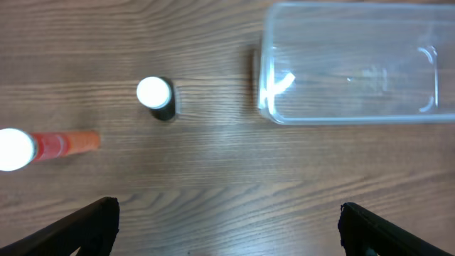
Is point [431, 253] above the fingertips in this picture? no
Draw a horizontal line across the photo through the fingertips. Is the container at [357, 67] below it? no
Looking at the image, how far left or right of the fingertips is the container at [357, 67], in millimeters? right 202mm
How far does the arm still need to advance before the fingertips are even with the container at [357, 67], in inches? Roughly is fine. 12in
